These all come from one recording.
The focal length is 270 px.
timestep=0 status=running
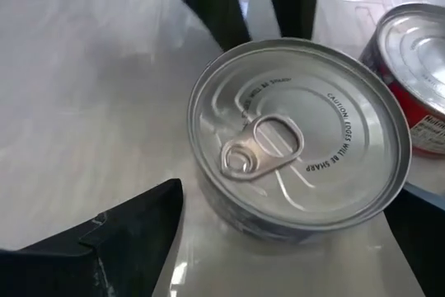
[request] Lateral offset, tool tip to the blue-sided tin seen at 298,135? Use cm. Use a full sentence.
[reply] For the fingers to line up with the blue-sided tin seen at 298,135, the hand should shift 0.2 cm to the right.
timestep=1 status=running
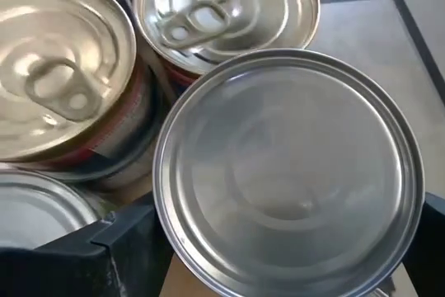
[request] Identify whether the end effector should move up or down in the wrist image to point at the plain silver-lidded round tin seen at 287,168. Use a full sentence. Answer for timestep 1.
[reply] From the wrist cam's viewpoint, getting the tool on the plain silver-lidded round tin seen at 287,168 means going up.
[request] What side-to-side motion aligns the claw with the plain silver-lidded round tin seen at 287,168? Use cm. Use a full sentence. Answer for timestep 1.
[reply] In the left-right direction, the plain silver-lidded round tin seen at 287,168 is displaced from the claw by 0.3 cm to the left.
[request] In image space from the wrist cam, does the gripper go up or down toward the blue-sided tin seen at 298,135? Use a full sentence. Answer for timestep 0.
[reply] Pointing the TCP at the blue-sided tin seen at 298,135 means moving it in the image up.
